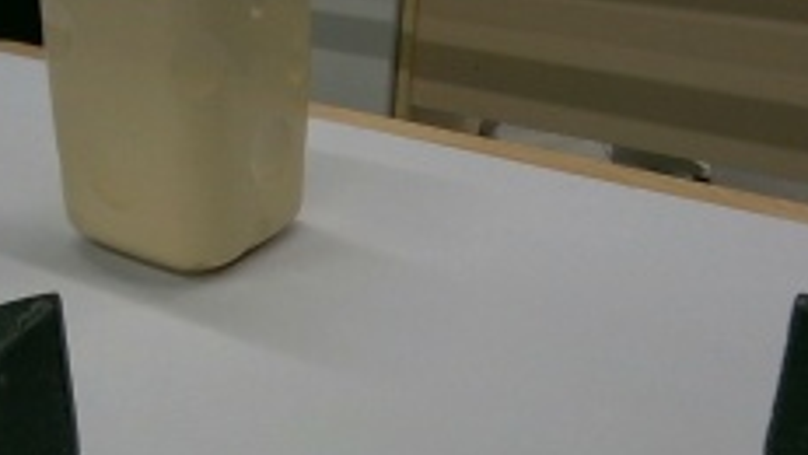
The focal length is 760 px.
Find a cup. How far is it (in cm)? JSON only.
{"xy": [176, 26], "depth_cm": 24.5}
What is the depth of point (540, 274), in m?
0.318
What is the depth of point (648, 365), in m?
0.262
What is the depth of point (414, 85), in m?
1.573
